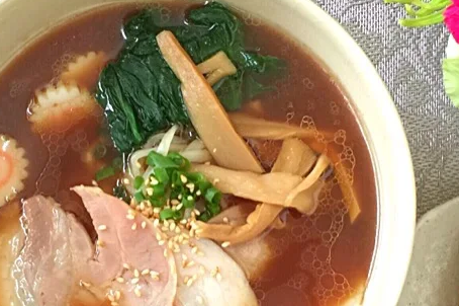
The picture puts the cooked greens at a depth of 46.2 centimetres.
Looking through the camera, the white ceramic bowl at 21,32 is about 44.8 centimetres away.
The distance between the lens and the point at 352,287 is 45.1 centimetres.
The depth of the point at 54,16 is 45.1 centimetres.
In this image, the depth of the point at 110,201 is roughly 45.4 centimetres.
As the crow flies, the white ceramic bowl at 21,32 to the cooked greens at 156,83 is 5.6 centimetres.
